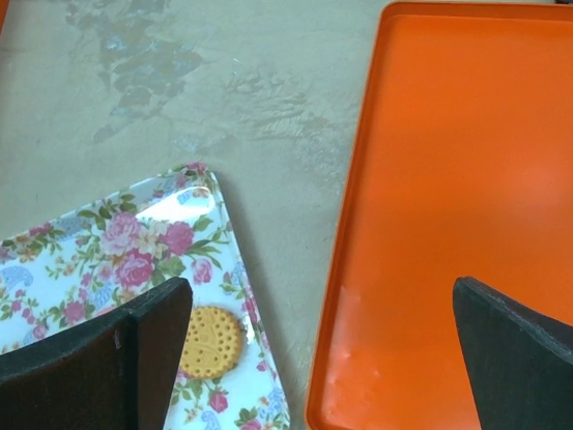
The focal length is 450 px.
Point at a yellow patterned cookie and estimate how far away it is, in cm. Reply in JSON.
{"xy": [215, 339], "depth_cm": 29.7}
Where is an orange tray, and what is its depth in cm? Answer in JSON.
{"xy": [508, 192], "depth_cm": 30.4}
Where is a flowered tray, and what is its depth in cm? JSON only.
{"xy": [59, 274], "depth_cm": 34.3}
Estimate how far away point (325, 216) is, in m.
0.323
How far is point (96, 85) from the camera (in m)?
0.390
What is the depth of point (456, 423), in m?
0.273
